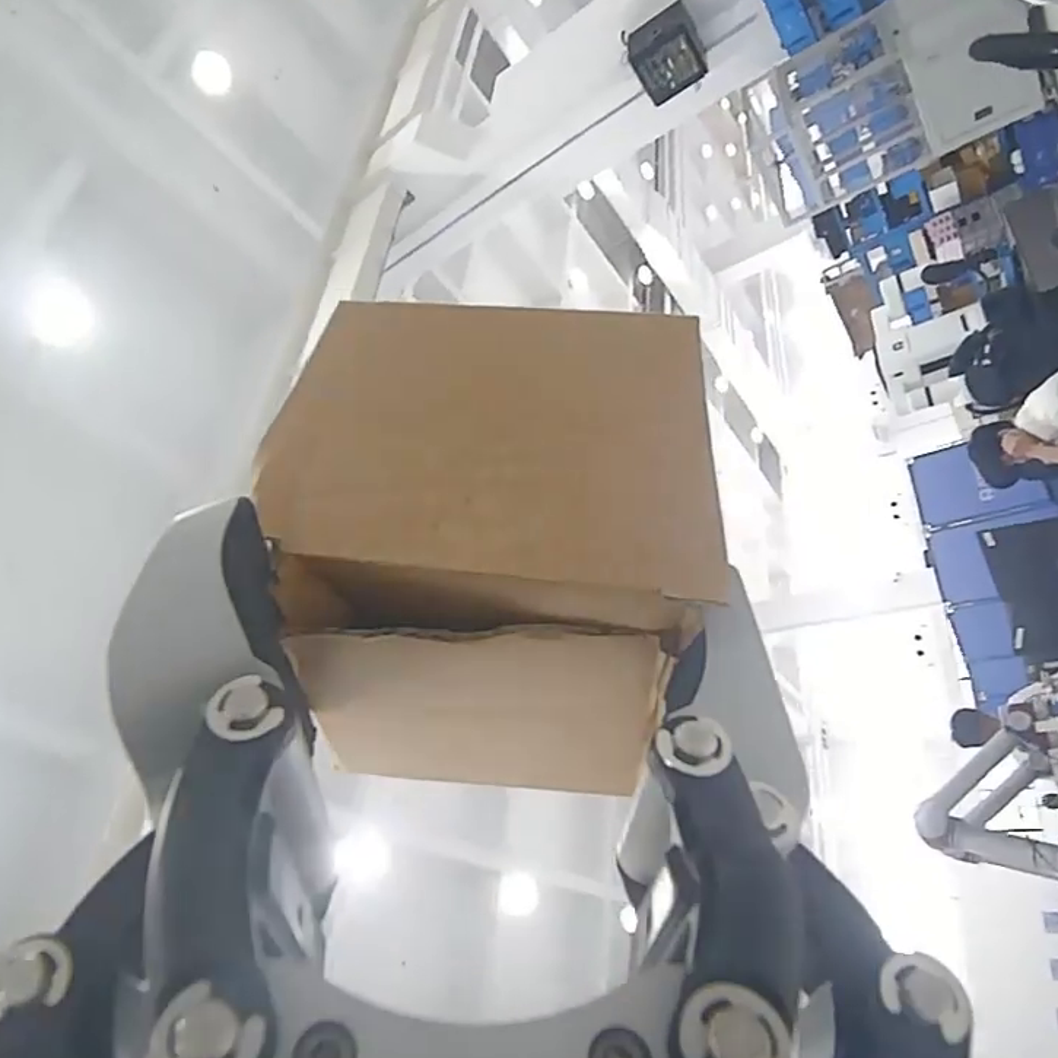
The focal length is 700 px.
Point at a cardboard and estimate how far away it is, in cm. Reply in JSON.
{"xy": [485, 496], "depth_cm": 11.6}
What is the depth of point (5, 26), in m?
4.921
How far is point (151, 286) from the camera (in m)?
5.880
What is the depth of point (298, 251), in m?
6.914
